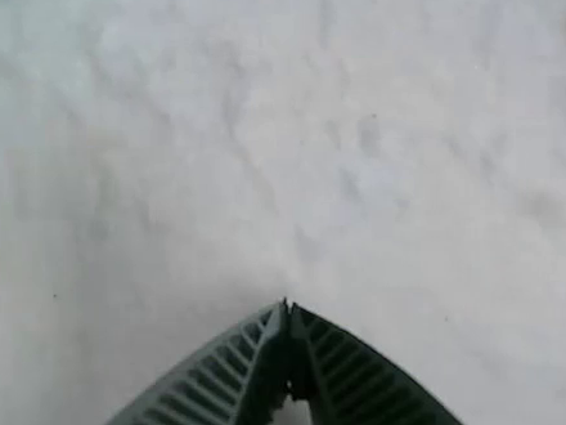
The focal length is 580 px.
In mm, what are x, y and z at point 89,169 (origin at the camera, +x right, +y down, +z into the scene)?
(-55, -12, 168)

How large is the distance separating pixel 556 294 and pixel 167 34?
120 mm

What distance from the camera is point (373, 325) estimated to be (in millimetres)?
137

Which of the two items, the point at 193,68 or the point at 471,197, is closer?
the point at 471,197

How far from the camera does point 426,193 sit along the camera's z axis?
0.14 metres

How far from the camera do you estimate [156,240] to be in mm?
159

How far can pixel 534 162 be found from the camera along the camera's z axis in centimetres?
13.0

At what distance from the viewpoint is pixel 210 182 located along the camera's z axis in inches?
6.11

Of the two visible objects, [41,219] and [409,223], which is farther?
[41,219]

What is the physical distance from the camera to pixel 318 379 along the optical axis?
0.343 feet

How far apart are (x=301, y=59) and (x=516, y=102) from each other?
5.5cm

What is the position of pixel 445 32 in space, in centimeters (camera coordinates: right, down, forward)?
(4.0, -4.4, 14.0)

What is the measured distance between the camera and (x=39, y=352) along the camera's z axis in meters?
0.17

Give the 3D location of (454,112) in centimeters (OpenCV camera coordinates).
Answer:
(4.1, -2.4, 13.7)

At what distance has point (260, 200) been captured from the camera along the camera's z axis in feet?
0.49

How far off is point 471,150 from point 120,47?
0.334 ft

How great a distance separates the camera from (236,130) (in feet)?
0.51

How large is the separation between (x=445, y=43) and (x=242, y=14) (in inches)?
2.15

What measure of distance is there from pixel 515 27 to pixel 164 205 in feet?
0.33

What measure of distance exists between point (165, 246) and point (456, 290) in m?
0.08
